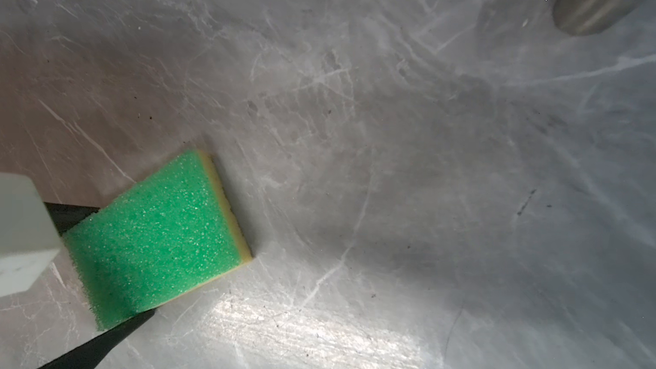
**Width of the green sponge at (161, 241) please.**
Around 68 millimeters

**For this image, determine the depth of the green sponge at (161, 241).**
Around 174 millimeters

